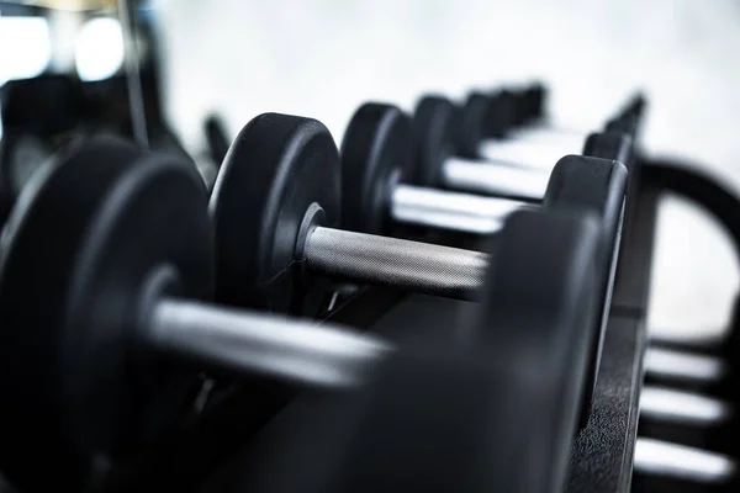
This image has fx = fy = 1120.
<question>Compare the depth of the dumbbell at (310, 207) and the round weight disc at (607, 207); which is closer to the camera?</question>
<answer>the round weight disc</answer>
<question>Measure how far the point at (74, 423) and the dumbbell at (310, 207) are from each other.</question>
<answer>10.2 inches</answer>
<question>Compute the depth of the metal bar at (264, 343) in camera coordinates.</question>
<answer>24.6 inches</answer>
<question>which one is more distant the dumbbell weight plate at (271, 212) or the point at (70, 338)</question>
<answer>the dumbbell weight plate at (271, 212)</answer>
